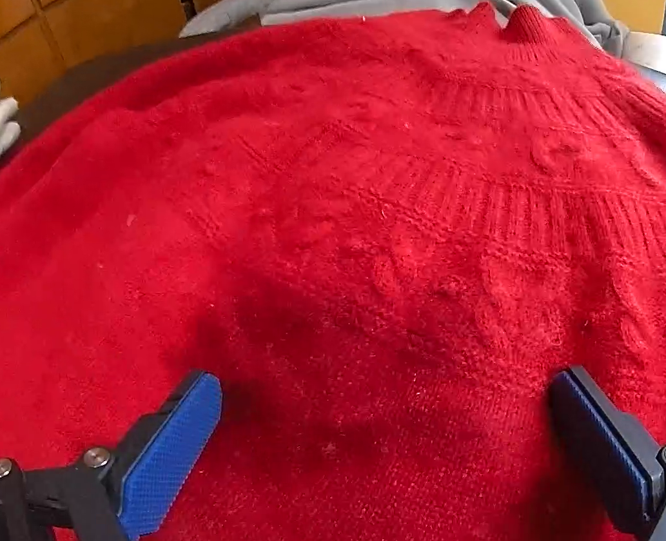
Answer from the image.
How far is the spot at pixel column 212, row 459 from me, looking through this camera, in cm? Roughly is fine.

11

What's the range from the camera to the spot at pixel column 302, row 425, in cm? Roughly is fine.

11

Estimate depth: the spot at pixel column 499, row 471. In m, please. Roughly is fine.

0.09

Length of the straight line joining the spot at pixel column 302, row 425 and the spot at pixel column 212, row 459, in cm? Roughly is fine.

3

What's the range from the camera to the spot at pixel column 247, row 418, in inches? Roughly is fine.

5

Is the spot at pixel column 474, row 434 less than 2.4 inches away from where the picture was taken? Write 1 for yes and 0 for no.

0

